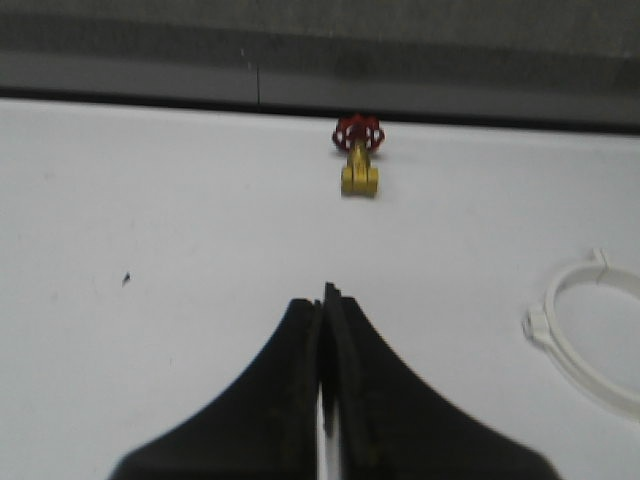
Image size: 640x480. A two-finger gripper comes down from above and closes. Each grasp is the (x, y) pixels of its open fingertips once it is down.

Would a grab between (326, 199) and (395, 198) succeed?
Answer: No

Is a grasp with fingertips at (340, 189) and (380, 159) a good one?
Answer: No

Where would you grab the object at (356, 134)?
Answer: [[330, 125], [391, 168]]

